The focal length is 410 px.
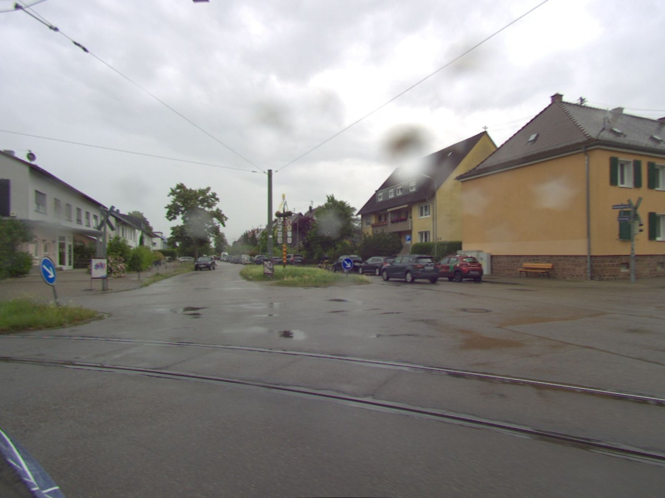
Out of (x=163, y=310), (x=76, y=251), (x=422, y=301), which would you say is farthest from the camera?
(x=76, y=251)

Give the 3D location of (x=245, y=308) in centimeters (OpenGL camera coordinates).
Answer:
(-242, -160, -1165)

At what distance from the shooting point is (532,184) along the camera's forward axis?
23.9 m

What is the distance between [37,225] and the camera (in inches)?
1054

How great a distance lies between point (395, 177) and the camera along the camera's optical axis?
2238 inches

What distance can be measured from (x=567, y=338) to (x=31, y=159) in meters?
37.2

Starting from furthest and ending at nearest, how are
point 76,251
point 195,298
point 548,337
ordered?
point 76,251 → point 548,337 → point 195,298

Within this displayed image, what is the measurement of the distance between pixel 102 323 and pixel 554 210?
22.1 metres

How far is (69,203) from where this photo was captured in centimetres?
3642

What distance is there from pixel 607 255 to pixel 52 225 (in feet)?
121

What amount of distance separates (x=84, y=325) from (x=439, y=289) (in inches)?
524

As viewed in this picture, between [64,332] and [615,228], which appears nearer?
[64,332]

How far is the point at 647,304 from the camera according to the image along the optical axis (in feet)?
35.7

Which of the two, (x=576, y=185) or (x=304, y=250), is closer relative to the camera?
(x=576, y=185)

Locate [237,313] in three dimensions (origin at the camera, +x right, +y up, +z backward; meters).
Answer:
(-2.38, -1.59, -10.49)

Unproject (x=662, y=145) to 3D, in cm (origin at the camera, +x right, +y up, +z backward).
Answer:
(2000, 610, -2443)

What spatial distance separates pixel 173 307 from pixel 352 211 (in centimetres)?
4534

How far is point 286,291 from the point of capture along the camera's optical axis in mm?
17708

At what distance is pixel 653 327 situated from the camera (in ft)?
24.8

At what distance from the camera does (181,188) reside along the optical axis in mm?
64469

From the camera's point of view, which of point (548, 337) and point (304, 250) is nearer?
point (548, 337)

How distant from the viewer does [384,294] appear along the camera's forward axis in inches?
595

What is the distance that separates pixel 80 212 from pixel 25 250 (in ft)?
46.8
